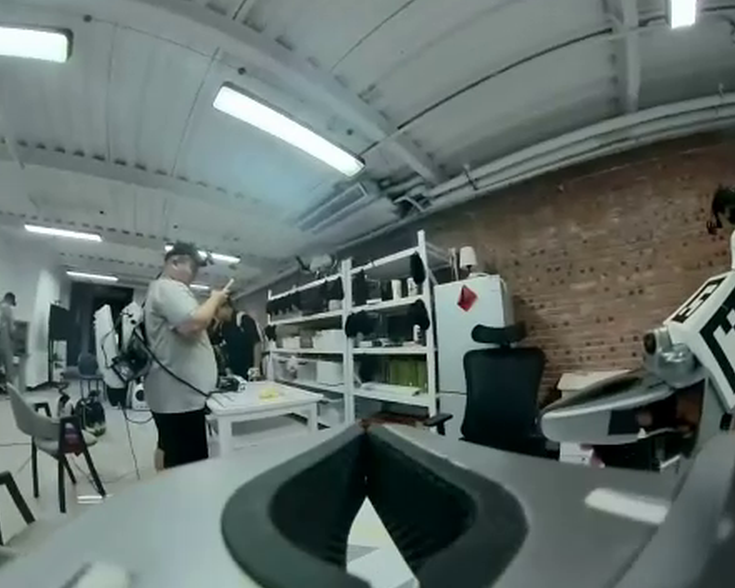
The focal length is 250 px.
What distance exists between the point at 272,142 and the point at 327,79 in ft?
2.899

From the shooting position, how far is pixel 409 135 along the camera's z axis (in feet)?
6.962

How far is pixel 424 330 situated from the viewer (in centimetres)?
205.5

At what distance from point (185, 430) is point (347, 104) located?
2306mm

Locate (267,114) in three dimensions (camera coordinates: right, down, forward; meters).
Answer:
(-0.644, -1.181, 1.369)

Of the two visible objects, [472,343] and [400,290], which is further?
[400,290]

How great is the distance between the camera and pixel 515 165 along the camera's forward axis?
6.213ft

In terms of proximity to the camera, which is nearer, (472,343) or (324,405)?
(472,343)

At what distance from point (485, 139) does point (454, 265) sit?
1.312 metres

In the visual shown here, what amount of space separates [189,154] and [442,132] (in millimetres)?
2475

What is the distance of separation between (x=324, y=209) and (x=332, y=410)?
7.898 ft

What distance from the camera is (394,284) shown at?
2328mm

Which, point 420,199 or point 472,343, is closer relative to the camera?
point 472,343

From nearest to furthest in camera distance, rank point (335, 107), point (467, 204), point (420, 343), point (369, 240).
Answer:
point (335, 107) → point (420, 343) → point (467, 204) → point (369, 240)

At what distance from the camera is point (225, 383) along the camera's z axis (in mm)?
1313

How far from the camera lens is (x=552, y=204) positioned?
1.935m

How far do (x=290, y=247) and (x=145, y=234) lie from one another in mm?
2595

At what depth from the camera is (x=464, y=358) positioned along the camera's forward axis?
1.643 metres

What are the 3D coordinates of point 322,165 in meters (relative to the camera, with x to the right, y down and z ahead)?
(-0.477, -1.381, 2.501)

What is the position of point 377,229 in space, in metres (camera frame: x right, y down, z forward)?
(0.133, -0.868, 3.272)

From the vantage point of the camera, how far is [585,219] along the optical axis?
1724 millimetres

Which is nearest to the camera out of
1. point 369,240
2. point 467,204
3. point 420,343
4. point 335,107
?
point 335,107

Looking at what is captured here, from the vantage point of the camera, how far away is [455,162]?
8.115 ft
